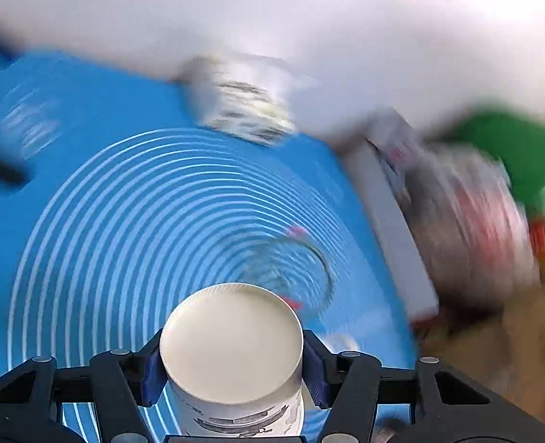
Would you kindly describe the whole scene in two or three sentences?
A gripper with black fingers reaches in from the bottom of the photo, with a smooth, rounded white object between them. Behind it is a blue surface marked with curved, pale lines, with a blurry white object and a clear, ring-like shape on it. To the right, out of focus, are a grey edge, a pale, shiny bundle, something green and a brown area.
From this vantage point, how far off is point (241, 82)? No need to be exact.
around 41 cm
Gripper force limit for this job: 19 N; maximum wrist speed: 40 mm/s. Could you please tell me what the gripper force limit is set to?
It is 19 N.
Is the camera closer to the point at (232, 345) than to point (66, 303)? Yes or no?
yes
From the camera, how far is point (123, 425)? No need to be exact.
around 6 cm
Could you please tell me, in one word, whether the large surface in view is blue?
Yes
